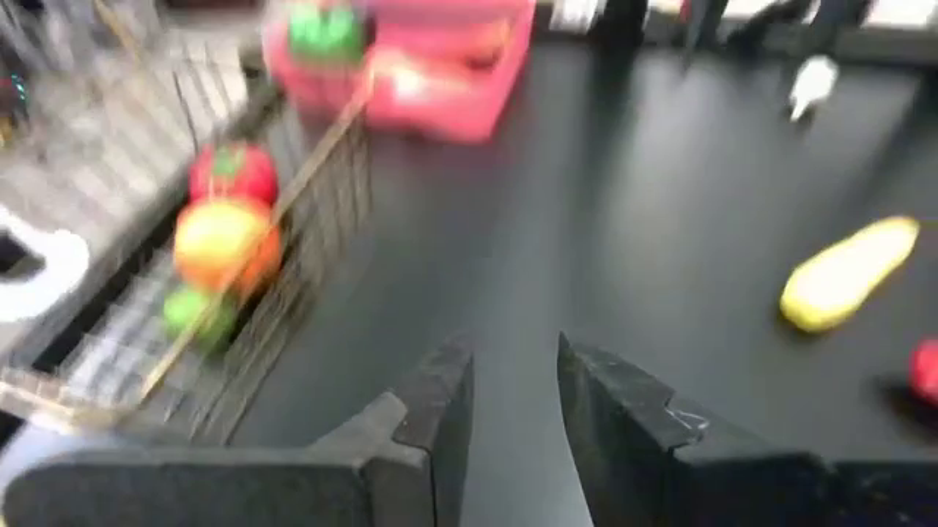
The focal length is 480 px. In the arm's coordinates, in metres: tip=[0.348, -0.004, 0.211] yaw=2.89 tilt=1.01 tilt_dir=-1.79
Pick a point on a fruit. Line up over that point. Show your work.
Fruit: pixel (831, 283)
Spot straight below the gripper: (506, 523)
Offset right in the picture ~ 0.229 m
Offset up in the picture ~ 0.139 m
Picture right, in the arm's axes = (cos(yaw), sin(yaw)) = (cos(2.89), sin(2.89)) = (-0.969, 0.249)
Picture up, in the arm's axes = (-sin(yaw), cos(yaw)) = (-0.249, -0.969)
Move = offset right * picture right + offset up * picture up = 0.229 * (-0.969, 0.249) + 0.139 * (-0.249, -0.969) = (-0.257, -0.078) m
Goal = tip + move = (0.348, -0.004) + (-0.257, -0.078) = (0.091, -0.082) m
Distance to move = sqrt((-0.257)**2 + (-0.078)**2) = 0.269 m
Lined up before the move (within 0.02 m)? 0.269 >= 0.02, so no
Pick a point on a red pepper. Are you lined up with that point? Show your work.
Red pepper: pixel (232, 170)
Spot straight below the gripper: (506, 523)
Offset right in the picture ~ -0.216 m
Offset up in the picture ~ 0.247 m
Picture right, in the arm's axes = (cos(yaw), sin(yaw)) = (cos(2.89), sin(2.89)) = (-0.969, 0.249)
Picture up, in the arm's axes = (-sin(yaw), cos(yaw)) = (-0.249, -0.969)
Move = offset right * picture right + offset up * picture up = -0.216 * (-0.969, 0.249) + 0.247 * (-0.249, -0.969) = (0.148, -0.293) m
Goal = tip + move = (0.348, -0.004) + (0.148, -0.293) = (0.496, -0.297) m
Distance to move = sqrt(0.148**2 + (-0.293)**2) = 0.328 m
Lined up (within 0.02 m)? 0.328 >= 0.02, so no
